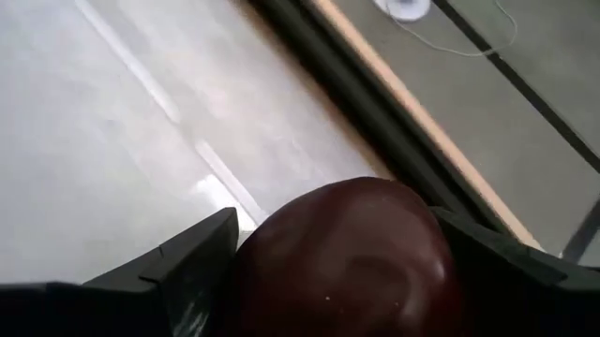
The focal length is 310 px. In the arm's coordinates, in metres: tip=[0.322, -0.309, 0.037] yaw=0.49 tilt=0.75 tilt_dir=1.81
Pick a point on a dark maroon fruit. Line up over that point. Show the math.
Dark maroon fruit: pixel (347, 248)
Going straight down, the gripper lands at: (330, 221)
Offset right in the image ≈ -0.006 m (measured parallel to the ground, though from here the point appears right of the landing spot)
Offset up in the image ≈ -0.013 m
Image right, in the arm's axes = (cos(yaw), sin(yaw)) = (cos(0.49), sin(0.49)) = (0.882, 0.471)
Image up, in the arm's axes = (-sin(yaw), cos(yaw)) = (-0.471, 0.882)
Move = offset right × image right + offset up × image up = -0.006 × (0.882, 0.471) + (-0.013) × (-0.471, 0.882) = (0.001, -0.014) m
Target = tip + move = (0.322, -0.309) + (0.001, -0.014) = (0.323, -0.323) m
Length of the move = √(0.001² + (-0.014)²) = 0.014 m
Lined up before moving (within 0.02 m)? 0.014 < 0.02, so yes
